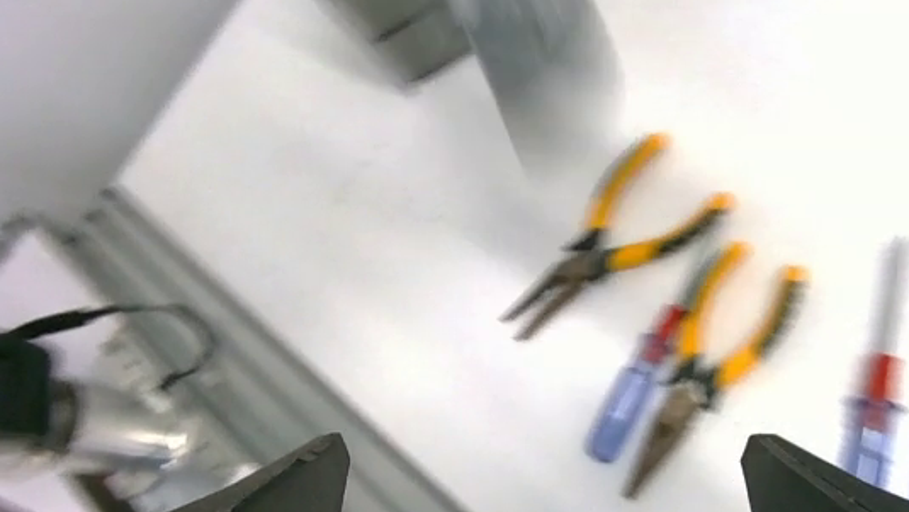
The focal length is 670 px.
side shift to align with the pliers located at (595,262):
3.2 cm right
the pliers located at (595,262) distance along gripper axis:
24.4 cm
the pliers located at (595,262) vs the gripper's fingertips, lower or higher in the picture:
higher
